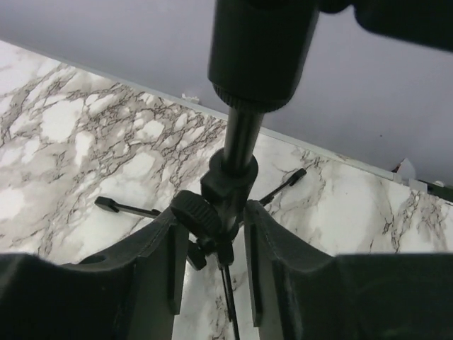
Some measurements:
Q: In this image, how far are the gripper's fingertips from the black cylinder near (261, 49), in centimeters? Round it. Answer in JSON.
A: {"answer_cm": 9}
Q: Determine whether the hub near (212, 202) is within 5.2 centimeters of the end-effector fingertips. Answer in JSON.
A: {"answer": true}
